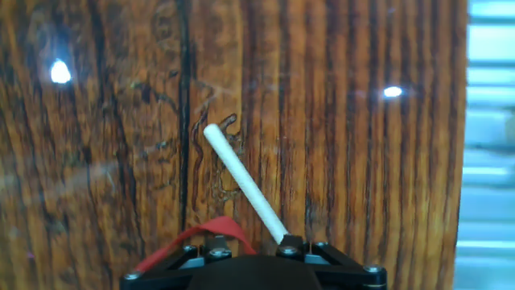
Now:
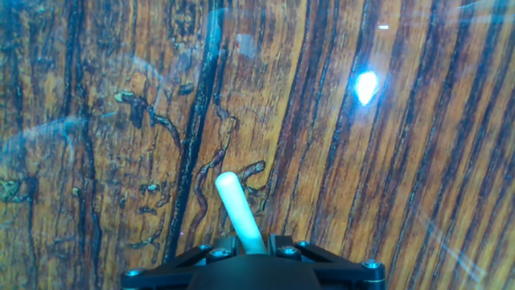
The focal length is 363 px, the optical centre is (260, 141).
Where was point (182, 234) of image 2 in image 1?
[189, 175]
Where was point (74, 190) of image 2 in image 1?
[114, 153]
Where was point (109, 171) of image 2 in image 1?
[134, 136]
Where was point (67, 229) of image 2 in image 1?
[113, 181]
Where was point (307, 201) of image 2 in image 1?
[272, 138]
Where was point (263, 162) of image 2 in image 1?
[234, 114]
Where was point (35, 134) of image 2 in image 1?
[85, 118]
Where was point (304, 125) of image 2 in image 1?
[257, 83]
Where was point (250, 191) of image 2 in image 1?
[230, 137]
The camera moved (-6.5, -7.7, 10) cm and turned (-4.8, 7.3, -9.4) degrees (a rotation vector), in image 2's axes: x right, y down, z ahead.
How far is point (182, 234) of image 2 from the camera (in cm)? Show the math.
Same point in image 1: (189, 175)
Lens distortion: small
With the camera's turn undone = (189, 175) rotated by (4.8, -7.3, 9.4) degrees = (138, 129)
Disparity in y = 129 − 234 = -105 px
Pixels from centre = 129 − 141 = -12 px
Depth = (focal length × move down − pixels from centre × move ahead) / disparity = (363 × (-7.7) − (-12) × 10) / (-105) = (-2795.1 − (-120)) / (-105) = -2675.1 / (-105) = 25.5 cm
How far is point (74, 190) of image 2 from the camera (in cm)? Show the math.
Same point in image 1: (114, 153)
Lens distortion: small
With the camera's turn undone = (114, 153) rotated by (4.8, -7.3, 9.4) degrees = (59, 93)
Disparity in y = 93 − 190 = -97 px
Pixels from centre = 93 − 141 = -48 px
Depth = (focal length × move down − pixels from centre × move ahead) / disparity = (363 × (-7.7) − (-48) × 10) / (-97) = (-2795.1 − (-480)) / (-97) = -2315.1 / (-97) = 23.9 cm
